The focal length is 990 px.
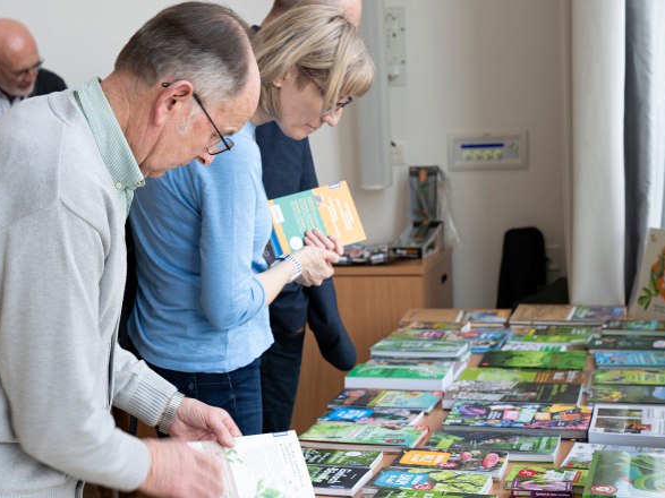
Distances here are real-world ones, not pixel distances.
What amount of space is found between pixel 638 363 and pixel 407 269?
1.58m

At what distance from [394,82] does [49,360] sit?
11.7 ft

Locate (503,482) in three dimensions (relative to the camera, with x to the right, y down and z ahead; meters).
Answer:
(0.31, 0.42, 1.81)

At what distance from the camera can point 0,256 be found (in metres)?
1.14

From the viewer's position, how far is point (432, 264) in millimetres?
4201

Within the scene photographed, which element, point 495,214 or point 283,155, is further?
point 495,214

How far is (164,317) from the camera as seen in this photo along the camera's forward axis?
2.04 metres

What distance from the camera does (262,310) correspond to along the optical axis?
2163mm

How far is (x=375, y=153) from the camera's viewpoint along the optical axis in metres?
4.49

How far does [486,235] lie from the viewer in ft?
15.0

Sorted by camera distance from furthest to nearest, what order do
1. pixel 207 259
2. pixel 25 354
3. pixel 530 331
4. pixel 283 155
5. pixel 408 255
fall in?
pixel 408 255 > pixel 530 331 > pixel 283 155 > pixel 207 259 > pixel 25 354

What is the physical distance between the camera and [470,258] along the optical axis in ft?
15.1

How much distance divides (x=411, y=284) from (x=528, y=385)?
1668mm

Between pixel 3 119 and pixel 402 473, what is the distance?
98cm

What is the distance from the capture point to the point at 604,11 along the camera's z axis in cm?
334

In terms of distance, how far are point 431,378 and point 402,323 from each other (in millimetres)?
865

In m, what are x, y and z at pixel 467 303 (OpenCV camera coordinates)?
(0.62, 0.25, 4.63)

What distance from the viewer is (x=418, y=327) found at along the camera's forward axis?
3124mm

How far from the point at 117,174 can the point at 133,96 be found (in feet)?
0.36

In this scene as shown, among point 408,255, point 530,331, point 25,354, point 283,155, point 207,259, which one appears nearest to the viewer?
point 25,354

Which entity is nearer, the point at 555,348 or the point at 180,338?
the point at 180,338

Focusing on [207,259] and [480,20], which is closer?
[207,259]

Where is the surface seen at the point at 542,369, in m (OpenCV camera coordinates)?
(0.54, 0.31, 2.57)
